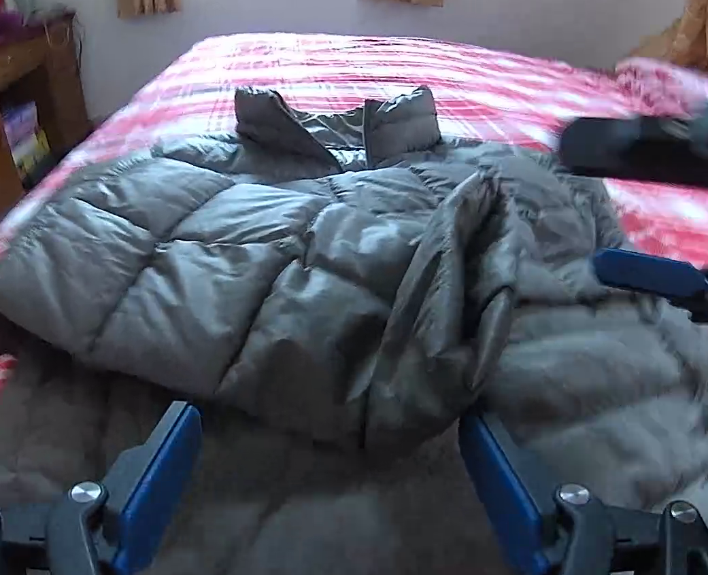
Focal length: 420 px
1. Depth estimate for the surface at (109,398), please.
177 mm.
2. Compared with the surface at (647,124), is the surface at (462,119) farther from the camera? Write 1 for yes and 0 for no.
1
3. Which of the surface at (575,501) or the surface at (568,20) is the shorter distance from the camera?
The surface at (575,501).
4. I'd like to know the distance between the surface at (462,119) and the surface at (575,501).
609 mm.
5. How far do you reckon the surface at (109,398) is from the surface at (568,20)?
2655 mm.
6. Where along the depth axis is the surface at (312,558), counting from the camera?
138 mm.
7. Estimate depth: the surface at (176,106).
581 mm.
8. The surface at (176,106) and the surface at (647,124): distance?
657 mm.
